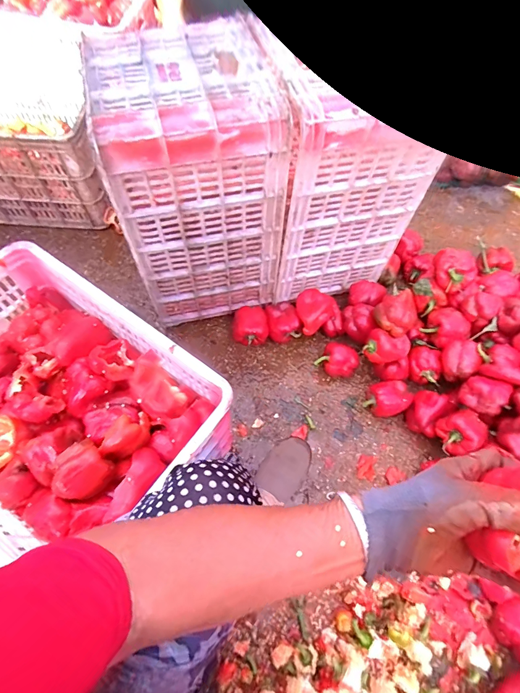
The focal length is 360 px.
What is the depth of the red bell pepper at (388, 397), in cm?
83.8
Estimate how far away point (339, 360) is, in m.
0.84
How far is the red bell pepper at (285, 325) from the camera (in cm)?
91.4
